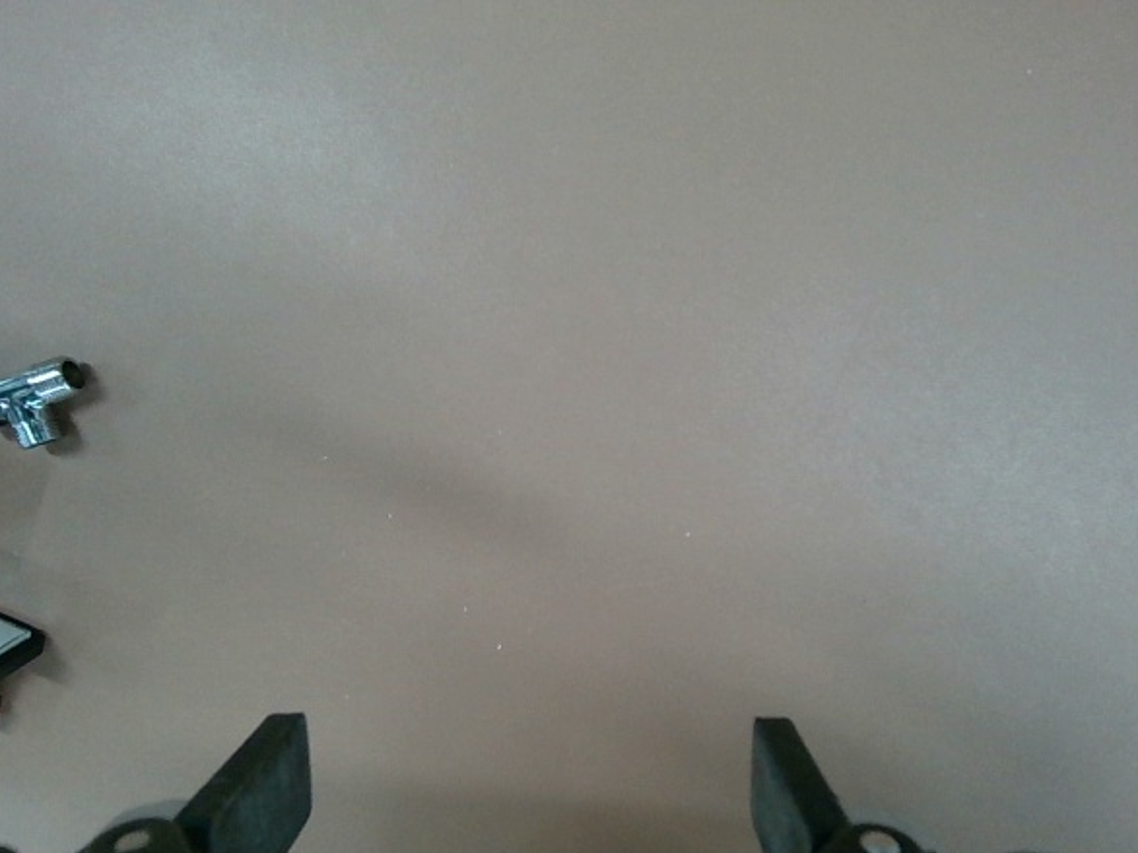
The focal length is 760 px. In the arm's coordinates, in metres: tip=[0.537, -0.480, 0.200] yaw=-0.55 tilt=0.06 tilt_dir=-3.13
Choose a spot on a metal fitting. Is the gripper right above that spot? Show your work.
Metal fitting: at (16, 399)
Spot straight below the gripper: (577, 551)
Offset right in the image ≈ -0.265 m
Offset up in the image ≈ 0.080 m
Image right, in the arm's axes = (cos(yaw), sin(yaw)) = (cos(-0.55), sin(-0.55)) = (0.853, -0.523)
Image up, in the arm's axes = (-sin(yaw), cos(yaw)) = (0.523, 0.853)
Move = offset right · image right + offset up · image up = -0.265 · (0.853, -0.523) + 0.080 · (0.523, 0.853) = (-0.184, 0.207) m
New position = tip + move = (0.537, -0.480) + (-0.184, 0.207) = (0.353, -0.273) m
Length of the move = √((-0.184)² + 0.207²) = 0.277 m
Lined up (within 0.02 m)? 0.277 ≥ 0.02, so no
